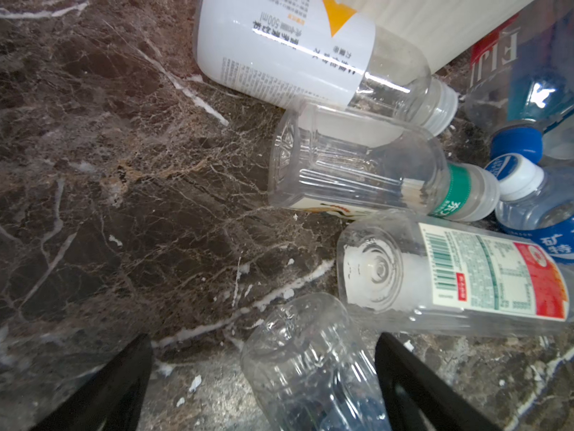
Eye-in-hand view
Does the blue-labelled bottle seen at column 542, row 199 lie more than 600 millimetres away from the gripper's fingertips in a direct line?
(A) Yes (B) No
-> B
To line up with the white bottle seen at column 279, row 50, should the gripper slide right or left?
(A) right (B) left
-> A
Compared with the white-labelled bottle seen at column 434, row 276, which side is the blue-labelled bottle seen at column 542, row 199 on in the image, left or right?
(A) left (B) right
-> B
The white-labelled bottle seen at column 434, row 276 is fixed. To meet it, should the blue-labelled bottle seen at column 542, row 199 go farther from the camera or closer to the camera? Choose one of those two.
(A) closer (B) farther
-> A
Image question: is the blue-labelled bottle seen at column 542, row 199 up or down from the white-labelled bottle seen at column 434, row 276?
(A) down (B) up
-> B
